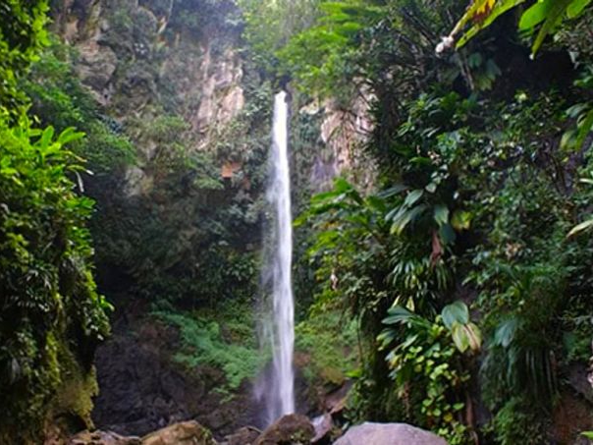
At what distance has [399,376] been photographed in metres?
4.53

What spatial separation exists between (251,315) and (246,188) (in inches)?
121

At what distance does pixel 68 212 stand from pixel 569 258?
380cm

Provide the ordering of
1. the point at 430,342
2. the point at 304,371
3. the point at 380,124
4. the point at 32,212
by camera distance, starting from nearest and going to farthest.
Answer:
the point at 32,212 < the point at 430,342 < the point at 380,124 < the point at 304,371

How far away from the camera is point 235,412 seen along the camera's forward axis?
31.7 feet

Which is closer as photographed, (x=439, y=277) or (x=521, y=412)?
(x=521, y=412)

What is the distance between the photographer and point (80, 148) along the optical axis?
29.7 feet

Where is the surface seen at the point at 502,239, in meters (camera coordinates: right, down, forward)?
(1.59, 0.13, 4.01)

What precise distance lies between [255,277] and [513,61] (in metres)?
8.03

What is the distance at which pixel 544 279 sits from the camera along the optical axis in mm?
3570

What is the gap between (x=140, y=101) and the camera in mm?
12043

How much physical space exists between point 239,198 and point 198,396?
4722 mm

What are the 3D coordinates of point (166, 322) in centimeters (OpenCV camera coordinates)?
(-274, 211, 1090)

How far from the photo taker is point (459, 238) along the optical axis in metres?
5.25

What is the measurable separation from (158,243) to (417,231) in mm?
7448

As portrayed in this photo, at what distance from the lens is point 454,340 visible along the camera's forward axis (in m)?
4.26

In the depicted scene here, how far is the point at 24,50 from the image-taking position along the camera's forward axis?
476 cm

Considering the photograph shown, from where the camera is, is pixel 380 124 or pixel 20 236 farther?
pixel 380 124

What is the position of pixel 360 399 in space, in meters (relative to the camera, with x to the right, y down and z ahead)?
(0.68, 1.86, 5.46)

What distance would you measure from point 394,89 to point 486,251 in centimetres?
260

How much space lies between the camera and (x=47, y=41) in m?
5.16

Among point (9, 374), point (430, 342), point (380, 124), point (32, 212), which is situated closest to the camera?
point (9, 374)

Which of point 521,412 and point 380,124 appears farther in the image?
point 380,124
